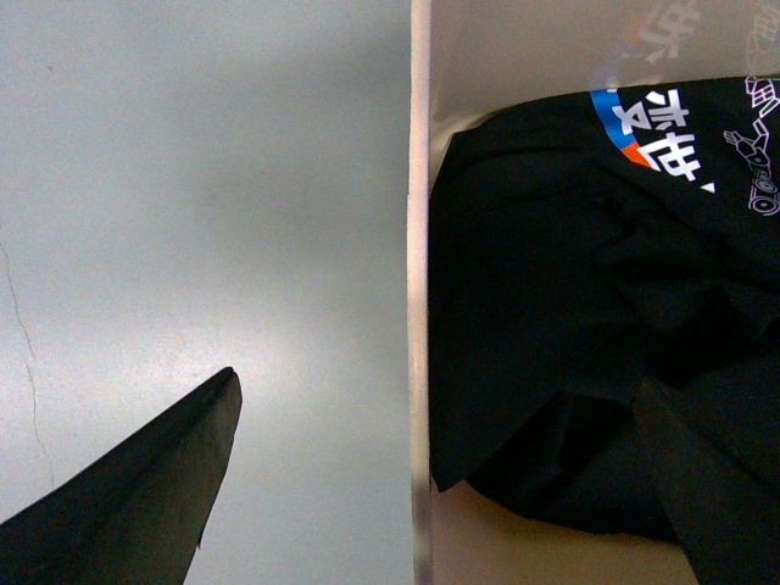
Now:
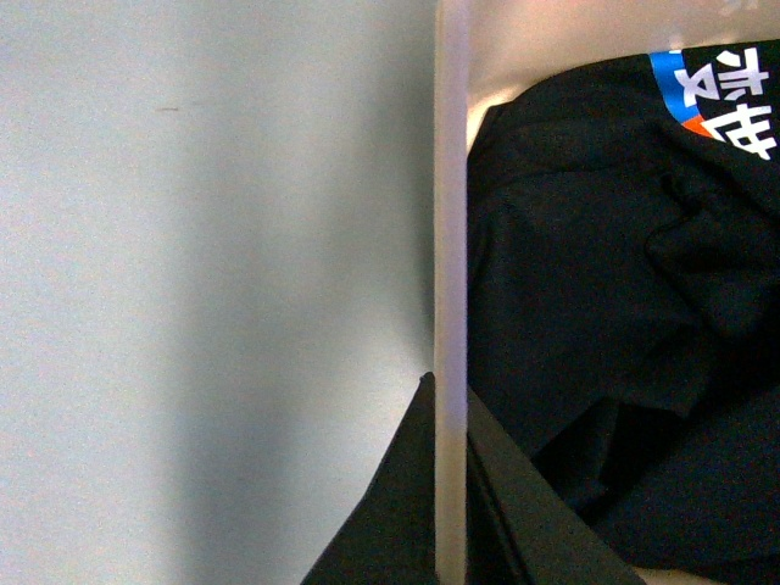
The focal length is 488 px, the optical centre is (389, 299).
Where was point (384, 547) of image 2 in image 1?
on the gripper
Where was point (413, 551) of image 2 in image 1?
on the gripper
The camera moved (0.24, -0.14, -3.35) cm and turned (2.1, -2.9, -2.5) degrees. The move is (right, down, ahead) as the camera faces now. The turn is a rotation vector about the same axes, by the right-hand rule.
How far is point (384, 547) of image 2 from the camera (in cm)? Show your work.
Match in image 1: it moves with the camera, so can't triangulate
Depth by eye ≈ 6.0 cm
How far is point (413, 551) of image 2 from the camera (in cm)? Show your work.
Match in image 1: it moves with the camera, so can't triangulate
Depth by eye ≈ 6.0 cm
